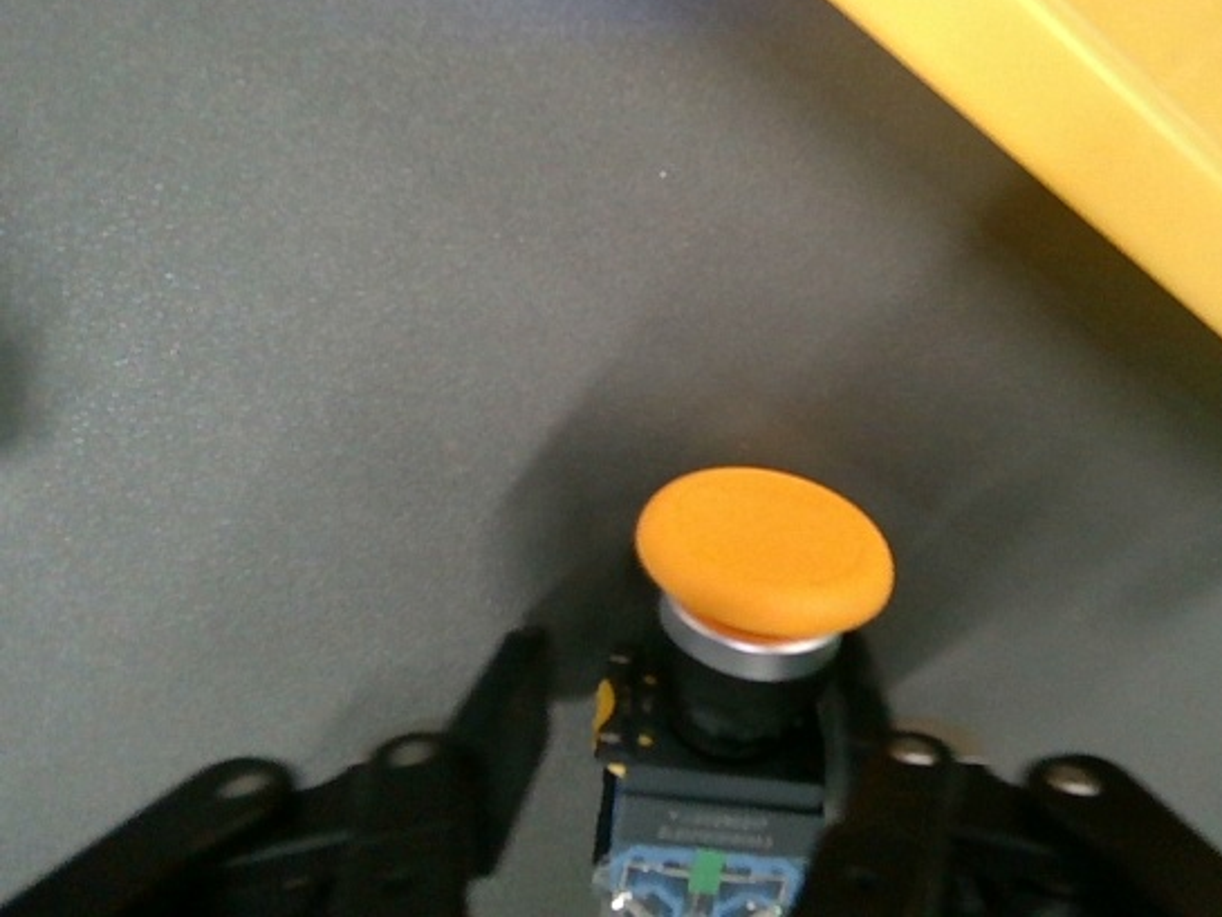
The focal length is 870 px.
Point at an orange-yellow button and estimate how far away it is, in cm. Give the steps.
Pixel: (765, 552)
Endpoints: (637, 552), (889, 552)
Size in pixels = 889 - 637 = 252 px
True size ~ 3.5 cm
Distance from the camera = focal length * true size / size in pixels = 870 * 3.5 / 252 = 12.1 cm
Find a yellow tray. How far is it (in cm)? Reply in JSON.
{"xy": [1189, 25], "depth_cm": 12.8}
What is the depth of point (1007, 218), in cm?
13.6
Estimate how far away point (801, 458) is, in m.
0.147
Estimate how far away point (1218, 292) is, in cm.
11.2
